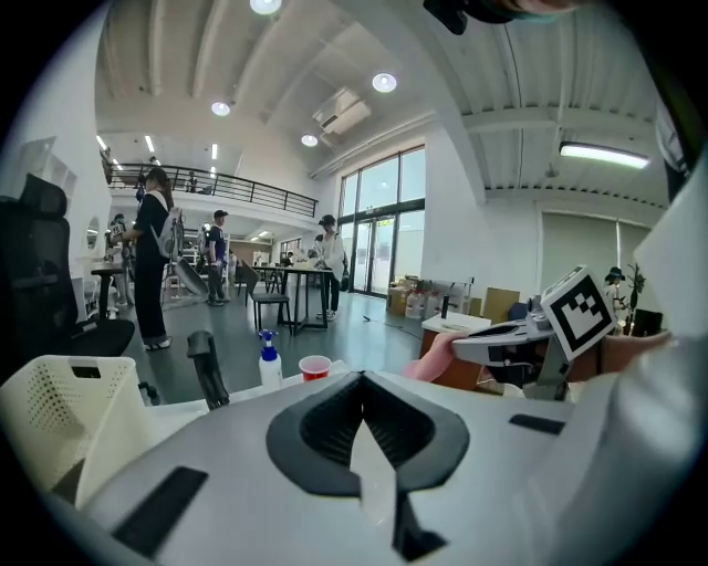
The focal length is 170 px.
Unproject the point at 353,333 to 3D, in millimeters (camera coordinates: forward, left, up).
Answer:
(2043, 46, -577)

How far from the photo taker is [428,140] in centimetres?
318.4

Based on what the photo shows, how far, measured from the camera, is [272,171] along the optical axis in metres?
4.780

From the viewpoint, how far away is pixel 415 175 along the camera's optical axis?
3.793m

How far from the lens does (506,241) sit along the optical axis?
2.401 meters

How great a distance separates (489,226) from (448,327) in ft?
9.560

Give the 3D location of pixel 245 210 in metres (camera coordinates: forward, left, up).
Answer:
(4.414, 3.527, 2.422)

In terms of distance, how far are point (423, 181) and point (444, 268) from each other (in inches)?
91.72

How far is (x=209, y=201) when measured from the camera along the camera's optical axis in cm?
363.6

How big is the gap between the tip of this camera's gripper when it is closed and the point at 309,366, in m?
0.302

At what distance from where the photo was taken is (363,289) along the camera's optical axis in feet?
16.747

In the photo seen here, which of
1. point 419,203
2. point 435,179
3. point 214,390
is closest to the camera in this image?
point 214,390

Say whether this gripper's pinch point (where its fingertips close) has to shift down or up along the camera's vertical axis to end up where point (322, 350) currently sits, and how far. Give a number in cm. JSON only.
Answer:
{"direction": "down", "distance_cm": 55.5}

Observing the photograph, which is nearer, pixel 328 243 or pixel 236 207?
pixel 328 243

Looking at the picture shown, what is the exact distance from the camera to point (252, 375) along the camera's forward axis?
40.05 inches

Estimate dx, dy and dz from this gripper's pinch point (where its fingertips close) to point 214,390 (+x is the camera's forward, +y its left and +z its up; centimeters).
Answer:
(5.5, 20.4, -8.9)

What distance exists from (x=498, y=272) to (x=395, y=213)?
9.437 ft

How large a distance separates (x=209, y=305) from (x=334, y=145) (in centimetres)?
587.1

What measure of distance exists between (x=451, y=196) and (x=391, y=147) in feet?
7.809

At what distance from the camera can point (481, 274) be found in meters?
2.735

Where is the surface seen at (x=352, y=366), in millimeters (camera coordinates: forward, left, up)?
(1312, 40, -660)

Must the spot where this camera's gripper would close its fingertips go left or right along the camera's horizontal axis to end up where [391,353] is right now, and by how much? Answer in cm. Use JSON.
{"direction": "right", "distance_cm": 33.6}

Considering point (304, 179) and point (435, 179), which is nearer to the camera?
point (435, 179)

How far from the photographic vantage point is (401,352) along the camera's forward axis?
64.97 inches

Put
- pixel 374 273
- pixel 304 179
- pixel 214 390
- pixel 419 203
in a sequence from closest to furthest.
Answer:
pixel 214 390
pixel 419 203
pixel 374 273
pixel 304 179

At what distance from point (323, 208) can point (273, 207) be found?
179.4 centimetres

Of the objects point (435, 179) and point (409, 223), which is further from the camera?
point (409, 223)
